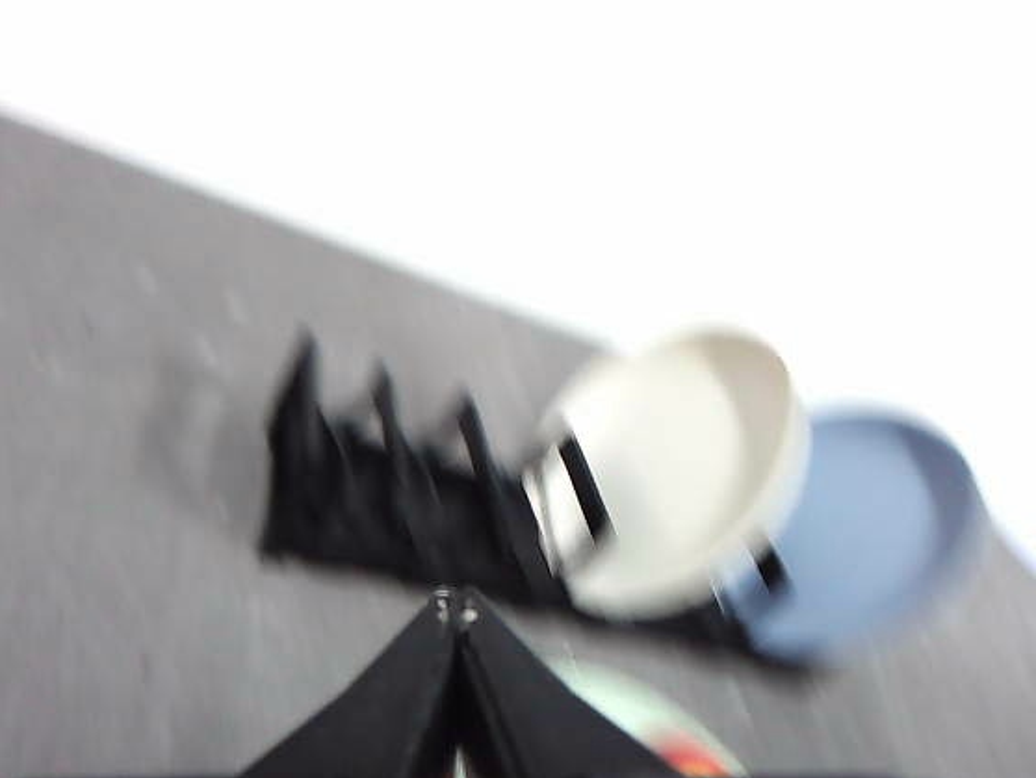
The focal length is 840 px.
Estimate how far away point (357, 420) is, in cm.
55.8
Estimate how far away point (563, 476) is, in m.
0.601
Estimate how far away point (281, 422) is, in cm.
52.1
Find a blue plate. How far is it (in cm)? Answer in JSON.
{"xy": [884, 524], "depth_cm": 58.7}
